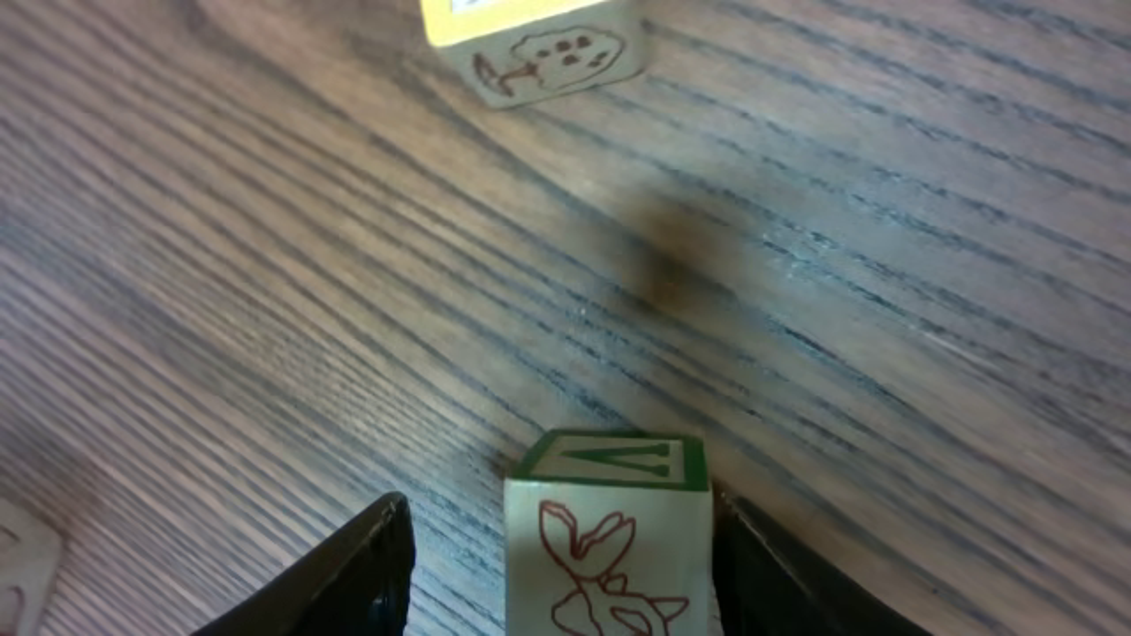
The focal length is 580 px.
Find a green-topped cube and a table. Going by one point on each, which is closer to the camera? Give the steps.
Green-topped cube: at (608, 529), depth ≈ 8.0 cm
Table: at (211, 265), depth ≈ 12.8 cm
Comparison: 8.0 < 12.8
Closer to the camera: green-topped cube
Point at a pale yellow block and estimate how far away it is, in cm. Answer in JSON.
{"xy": [529, 41], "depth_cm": 8.6}
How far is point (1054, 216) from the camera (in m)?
0.096
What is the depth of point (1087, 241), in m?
0.095
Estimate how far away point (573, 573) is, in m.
0.081
